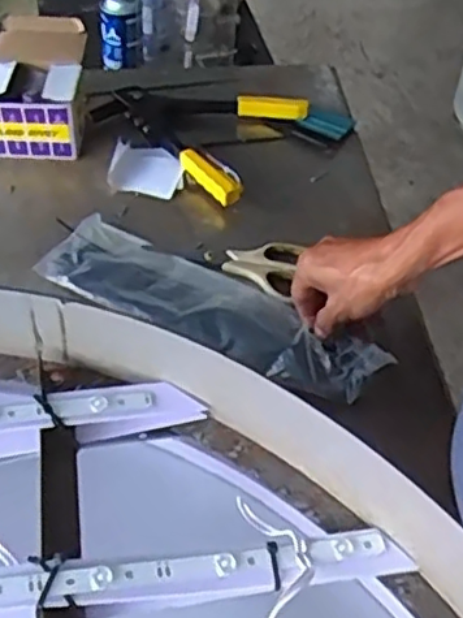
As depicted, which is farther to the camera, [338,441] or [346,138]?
[346,138]

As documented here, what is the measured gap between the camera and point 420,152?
2229 millimetres

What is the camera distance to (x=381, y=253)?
61.2cm

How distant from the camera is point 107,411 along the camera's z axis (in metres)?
0.559

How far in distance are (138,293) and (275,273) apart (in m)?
0.138

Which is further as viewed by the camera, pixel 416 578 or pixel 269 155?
pixel 269 155

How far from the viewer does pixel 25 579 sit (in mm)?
469

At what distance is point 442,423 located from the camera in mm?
717

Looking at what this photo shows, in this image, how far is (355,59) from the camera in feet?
8.239

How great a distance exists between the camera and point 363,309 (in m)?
0.634

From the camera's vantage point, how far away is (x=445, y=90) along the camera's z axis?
2378 mm

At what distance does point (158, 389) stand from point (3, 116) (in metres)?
0.440

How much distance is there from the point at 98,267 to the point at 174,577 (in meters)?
0.364

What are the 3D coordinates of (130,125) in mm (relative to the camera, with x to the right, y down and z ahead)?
(-122, -223, 923)

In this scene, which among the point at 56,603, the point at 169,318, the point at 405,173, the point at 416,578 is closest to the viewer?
the point at 56,603

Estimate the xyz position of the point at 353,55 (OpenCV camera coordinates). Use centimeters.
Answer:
(40.1, -83.4, 252.5)

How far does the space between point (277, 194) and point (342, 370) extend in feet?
0.909

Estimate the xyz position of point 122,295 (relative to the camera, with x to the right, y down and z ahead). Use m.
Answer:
(-0.104, -0.013, 0.741)

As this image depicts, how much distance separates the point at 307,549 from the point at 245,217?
0.426 meters

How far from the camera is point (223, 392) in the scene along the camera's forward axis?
0.557 m

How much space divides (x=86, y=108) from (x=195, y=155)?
177mm

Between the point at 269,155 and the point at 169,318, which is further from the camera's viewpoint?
the point at 269,155

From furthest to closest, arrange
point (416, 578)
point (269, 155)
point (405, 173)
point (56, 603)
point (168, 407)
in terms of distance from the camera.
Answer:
point (405, 173)
point (269, 155)
point (168, 407)
point (416, 578)
point (56, 603)
